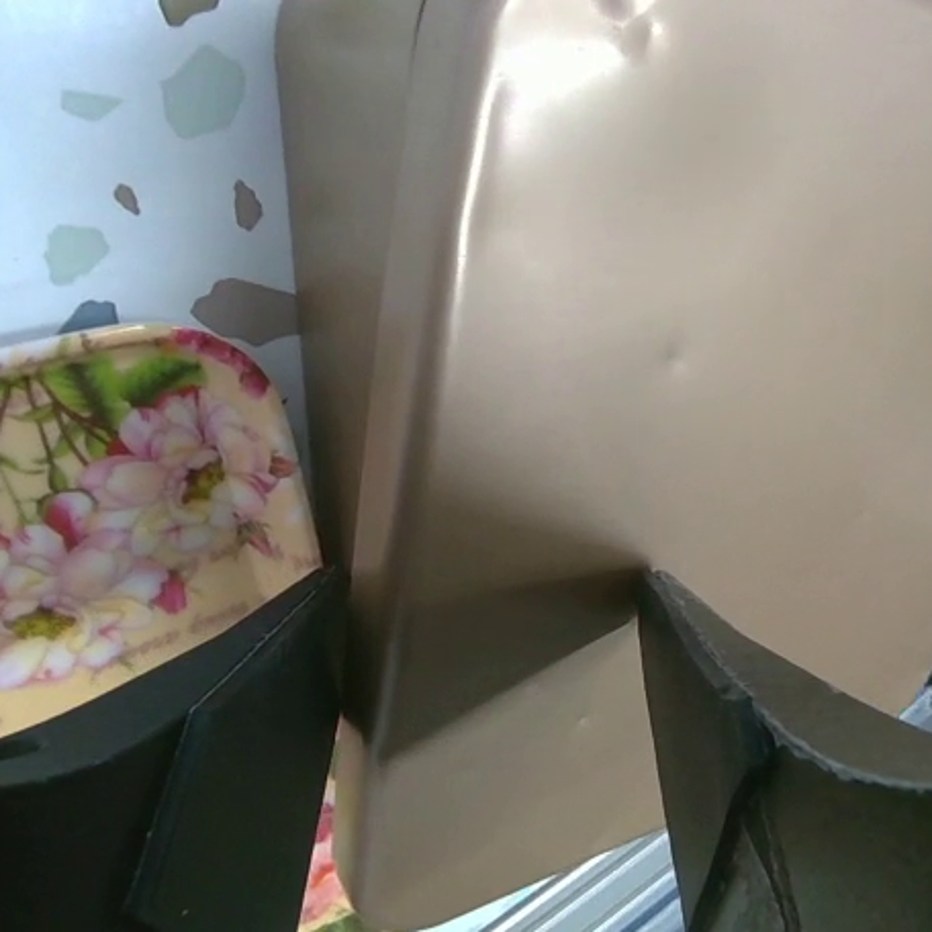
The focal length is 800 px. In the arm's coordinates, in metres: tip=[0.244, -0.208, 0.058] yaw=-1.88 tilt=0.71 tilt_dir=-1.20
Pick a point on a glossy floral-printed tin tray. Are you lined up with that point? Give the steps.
Glossy floral-printed tin tray: at (88, 495)
Going straight down, the gripper lands at: (492, 583)
Gap right in the picture ≈ -0.059 m
Gap up in the picture ≈ 0.017 m
Picture right, in the arm's axes = (cos(yaw), sin(yaw)) = (cos(-1.88), sin(-1.88)) = (-0.304, -0.953)
Picture up, in the arm's axes = (-sin(yaw), cos(yaw)) = (0.953, -0.304)
Move = gap right × picture right + gap up × picture up = -0.059 × (-0.304, -0.953) + 0.017 × (0.953, -0.304) = (0.034, 0.051) m
Goal = tip + move = (0.244, -0.208) + (0.034, 0.051) = (0.278, -0.157) m
Length of the move = √(0.034² + 0.051²) = 0.061 m
Lined up (within 0.02 m)? 0.061 ≥ 0.02, so no
